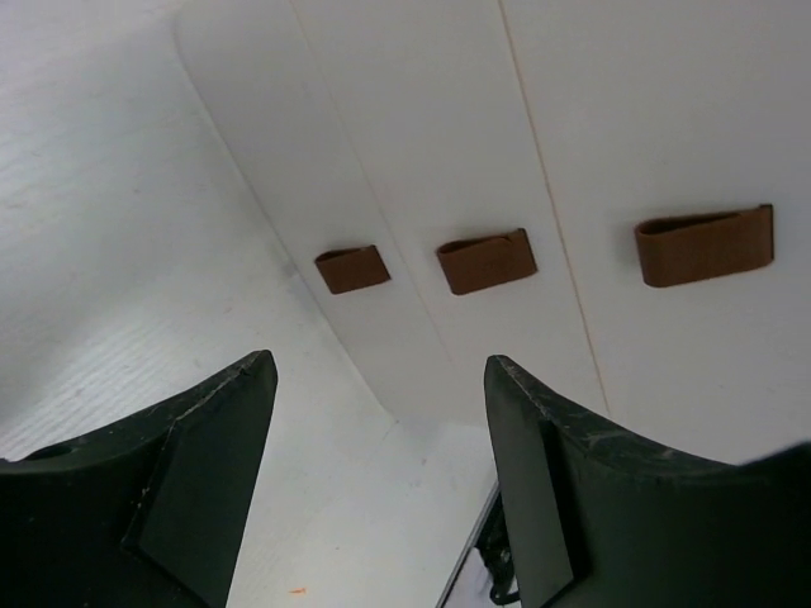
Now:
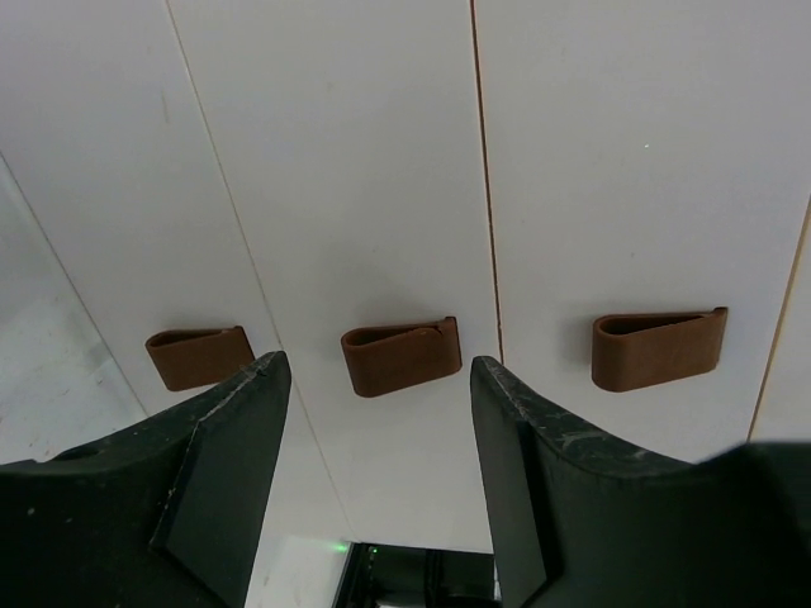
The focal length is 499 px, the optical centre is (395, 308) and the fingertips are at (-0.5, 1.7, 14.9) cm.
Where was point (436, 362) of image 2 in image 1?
[512, 265]
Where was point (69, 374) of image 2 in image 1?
[269, 282]
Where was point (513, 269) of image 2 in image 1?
[563, 184]
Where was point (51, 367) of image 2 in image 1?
[257, 277]
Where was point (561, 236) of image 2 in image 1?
[597, 152]
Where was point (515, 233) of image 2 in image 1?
[558, 153]
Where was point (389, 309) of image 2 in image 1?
[473, 225]
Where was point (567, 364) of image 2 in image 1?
[621, 266]
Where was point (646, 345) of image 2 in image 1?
[683, 243]
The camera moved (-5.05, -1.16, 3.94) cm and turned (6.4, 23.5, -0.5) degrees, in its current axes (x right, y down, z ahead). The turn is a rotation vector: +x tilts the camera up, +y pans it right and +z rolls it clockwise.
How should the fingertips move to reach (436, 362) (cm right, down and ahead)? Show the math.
Match in image 1: (512, 265)
Lens distortion: small
Corrected for the turn = (512, 265) rotated by (-6.4, -23.5, 0.5) degrees = (304, 322)
Parallax in x = 304 − 436 = -132 px
Pixels from centre = 304 − 395 = -91 px
Depth = (focal length × move right − pixels from centre × move ahead) / parallax = (499 × (-5.05) − (-91) × 3.94) / (-132) = (-2519.95 − (-358.54)) / (-132) = -2161.41 / (-132) = 16.4 cm
Right of the camera = (x − centre x) × depth / focal length = (436 − 395) × 16.4 / 499 = 1.3 cm
Down from the camera = (y − centre y) × depth / focal length = (362 − 308) × 16.4 / 499 = 1.8 cm
From the fingertips = (right, down, depth) − fingertips = (1.3, 1.8, 16.4) − (-0.5, 1.7, 14.9) = (1.8, 0.1, 1.5) cm
Between the fingers? maybe
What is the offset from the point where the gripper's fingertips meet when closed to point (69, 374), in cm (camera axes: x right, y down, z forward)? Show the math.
Match in image 1: (269, 282)
Lens distortion: small
Corrected for the turn = (269, 282) rotated by (-6.4, -23.5, 0.5) degrees = (10, 337)
Parallax in x = 10 − 69 = -59 px
Pixels from centre = 10 − 395 = -385 px
Depth = (focal length × move right − pixels from centre × move ahead) / parallax = (499 × (-5.05) − (-385) × 3.94) / (-59) = (-2519.95 − (-1516.9)) / (-59) = -1003.05 / (-59) = 17.0 cm
Right of the camera ≈ -11.3 cm
Down from the camera ≈ 2.2 cm
From the fingertips = (right, down, depth) − fingertips = (-11.3, 2.2, 17.0) − (-0.5, 1.7, 14.9) = (-10.8, 0.5, 2.1) cm
Between the fingers? no
